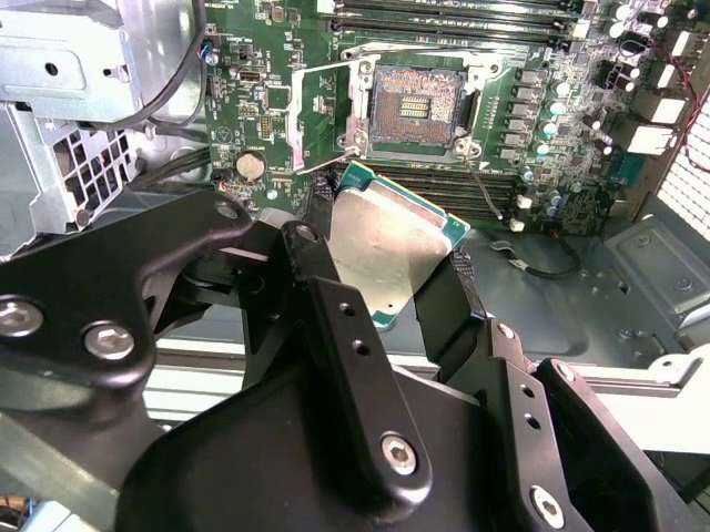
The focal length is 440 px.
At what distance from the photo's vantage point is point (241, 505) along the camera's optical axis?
0.055 meters

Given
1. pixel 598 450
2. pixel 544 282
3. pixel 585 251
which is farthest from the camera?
pixel 585 251

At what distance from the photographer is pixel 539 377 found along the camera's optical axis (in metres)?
0.112

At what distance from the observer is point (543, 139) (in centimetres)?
30.6

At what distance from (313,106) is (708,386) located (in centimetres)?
28.3

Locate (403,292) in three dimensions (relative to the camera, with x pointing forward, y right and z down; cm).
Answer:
(15.5, 1.7, 1.0)

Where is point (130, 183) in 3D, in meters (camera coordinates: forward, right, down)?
(0.331, -0.169, -0.061)

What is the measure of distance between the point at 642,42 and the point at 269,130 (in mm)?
241

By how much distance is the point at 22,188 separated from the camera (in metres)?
0.250

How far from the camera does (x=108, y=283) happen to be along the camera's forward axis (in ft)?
0.239

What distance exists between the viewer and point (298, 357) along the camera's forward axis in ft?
0.285

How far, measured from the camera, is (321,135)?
0.310 m

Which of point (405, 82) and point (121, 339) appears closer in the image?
point (121, 339)

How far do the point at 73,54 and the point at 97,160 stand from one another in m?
0.092

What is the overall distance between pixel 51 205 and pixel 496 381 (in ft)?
0.894

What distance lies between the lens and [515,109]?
0.949 ft

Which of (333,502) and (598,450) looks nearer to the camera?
(333,502)

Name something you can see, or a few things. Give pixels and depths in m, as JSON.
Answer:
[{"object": "cpu", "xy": [383, 237], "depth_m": 0.143}]
